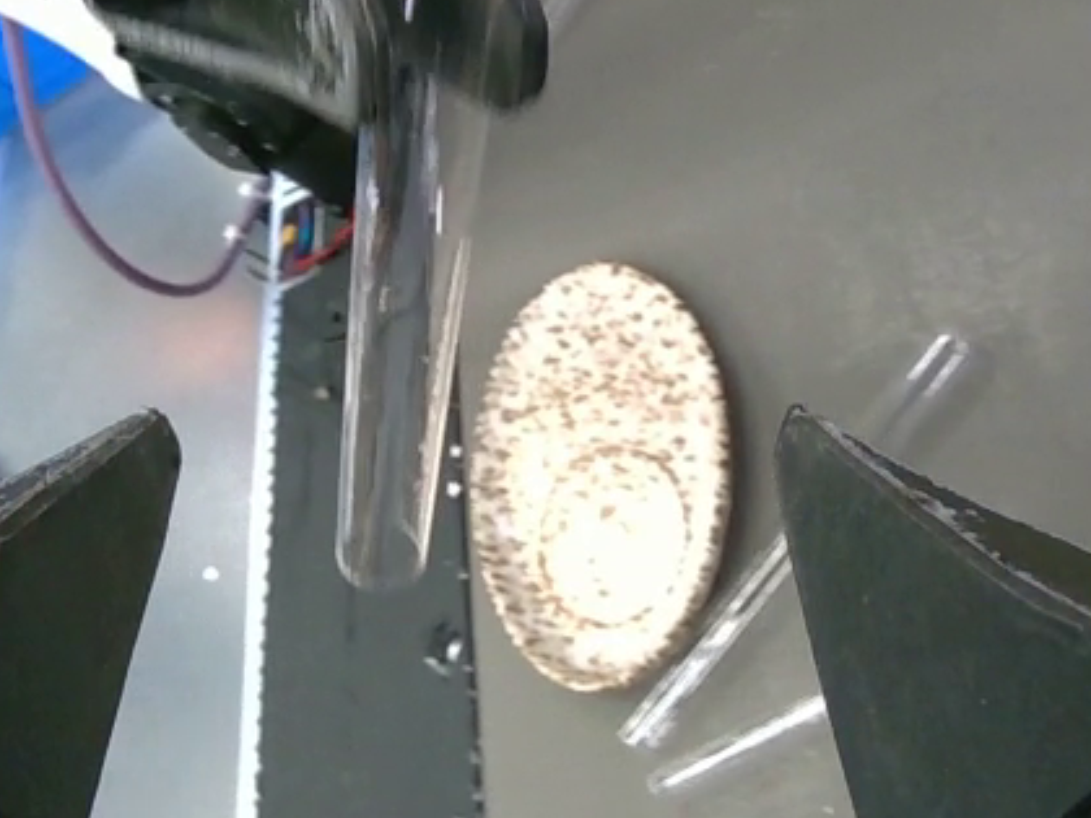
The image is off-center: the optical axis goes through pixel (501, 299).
What is the position of the test tube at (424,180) in centimeters, measured from the camera along the axes x right, y down, z forward? -> (-1.0, -1.5, 13.0)
Please state where the round speckled disc is relative to the camera as three numbers (x, y, z) in centimeters, using axes x right, y down, z forward. -> (3.9, 6.7, 40.0)
